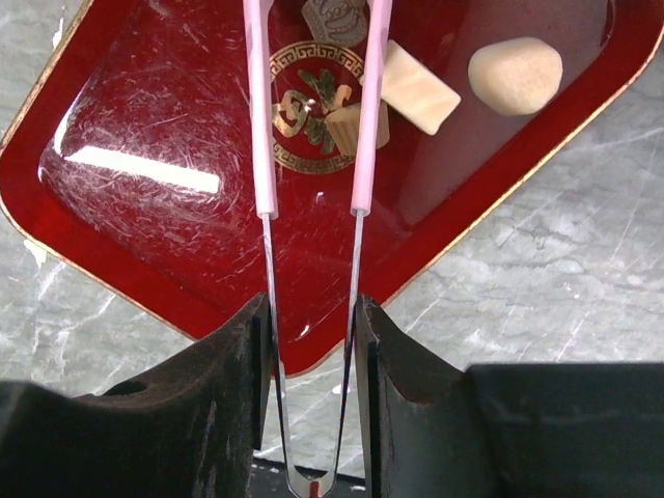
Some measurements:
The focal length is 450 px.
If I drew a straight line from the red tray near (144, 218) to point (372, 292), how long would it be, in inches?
Measured point to point, the red tray near (144, 218) and point (372, 292) are 4.5 inches apart.
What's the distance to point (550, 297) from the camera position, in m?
Point (550, 297) has a depth from the camera of 0.243 meters.
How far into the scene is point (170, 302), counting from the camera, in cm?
In this image, the depth of point (170, 302) is roughly 21.9 centimeters.
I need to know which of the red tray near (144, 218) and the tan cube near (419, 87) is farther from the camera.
Seen from the camera, of the red tray near (144, 218) and the tan cube near (419, 87) the further one is the red tray.
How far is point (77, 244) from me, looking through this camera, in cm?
The range from the camera to point (77, 244) is 20.2 centimeters.
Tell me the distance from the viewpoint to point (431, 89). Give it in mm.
Seen from the camera, point (431, 89) lies at a depth of 173 millimeters.
